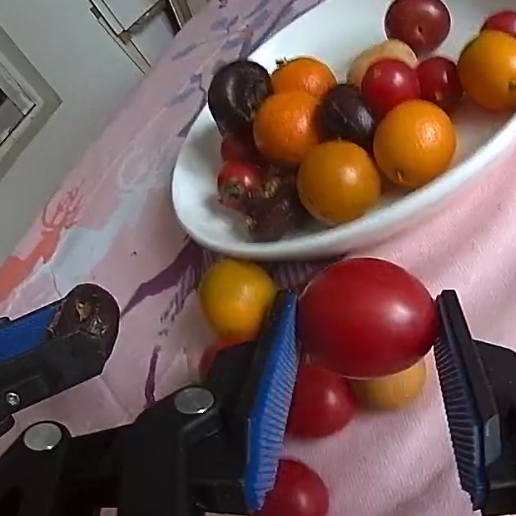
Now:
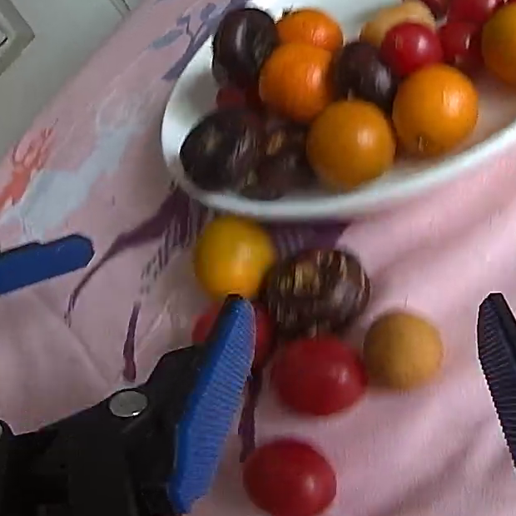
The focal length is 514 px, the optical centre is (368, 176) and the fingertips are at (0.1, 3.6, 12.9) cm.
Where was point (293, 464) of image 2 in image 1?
[288, 484]
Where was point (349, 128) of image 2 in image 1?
[332, 167]
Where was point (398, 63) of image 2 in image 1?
[377, 101]
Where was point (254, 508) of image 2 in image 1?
out of view
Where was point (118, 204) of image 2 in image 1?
[140, 255]
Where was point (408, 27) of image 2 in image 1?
[384, 66]
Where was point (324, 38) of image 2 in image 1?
[317, 84]
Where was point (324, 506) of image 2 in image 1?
out of view
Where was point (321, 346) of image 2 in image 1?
[313, 373]
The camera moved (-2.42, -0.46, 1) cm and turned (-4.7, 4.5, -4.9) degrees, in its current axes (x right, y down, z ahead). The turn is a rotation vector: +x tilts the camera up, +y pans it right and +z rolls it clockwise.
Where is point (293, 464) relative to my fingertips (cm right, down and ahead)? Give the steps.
Same point in image 1: (288, 484)
Lens distortion: too large to triangulate
Depth ≈ 14.0 cm
Right of the camera ≈ -2.3 cm
Down from the camera ≈ 8.9 cm
Offset = (right, down, depth) - fingertips = (-2.3, 8.9, 14.0) - (0.1, 3.6, 12.9) = (-2.4, 5.3, 1.1) cm
Is that point where the fingertips would close? no
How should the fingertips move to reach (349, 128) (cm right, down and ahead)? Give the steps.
Same point in image 1: (332, 167)
Lens distortion: small
With the camera's turn undone = (332, 167) rotated by (4.7, -4.5, 4.9) degrees = (294, 120)
Parallax in x = 294 - 349 = -55 px
Pixels from centre = 294 - 368 = -74 px
Depth = (focal length × move right - pixels from centre × move ahead) / parallax = (514 × (-2.42) - (-74) × 1) / (-55) = (-1243.88 - (-74)) / (-55) = -1169.88 / (-55) = 21.3 cm
Right of the camera = (x - centre x) × depth / focal length = (349 - 368) × 21.3 / 514 = -0.8 cm
Down from the camera = (y - centre y) × depth / focal length = (128 - 176) × 21.3 / 514 = -2.0 cm
Offset = (right, down, depth) - fingertips = (-0.8, -2.0, 21.3) - (0.1, 3.6, 12.9) = (-0.9, -5.6, 8.4) cm
Is that point where the fingertips would close? no
